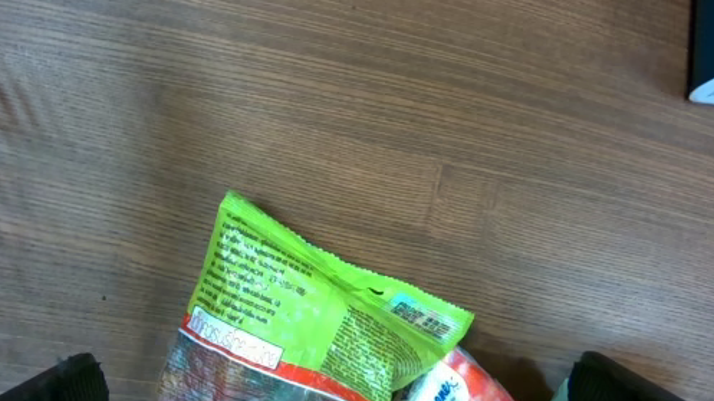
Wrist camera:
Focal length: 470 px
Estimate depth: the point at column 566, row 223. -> Estimated at 29.4 cm.
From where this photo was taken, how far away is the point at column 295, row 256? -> 22.3 cm, roughly.
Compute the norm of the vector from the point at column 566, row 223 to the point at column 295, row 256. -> Looks like 17.5 cm.
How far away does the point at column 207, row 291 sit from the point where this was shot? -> I'd estimate 22.4 cm.
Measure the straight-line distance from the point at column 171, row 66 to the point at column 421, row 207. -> 16.1 cm or so.
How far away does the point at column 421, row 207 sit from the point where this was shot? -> Depth: 27.6 cm.
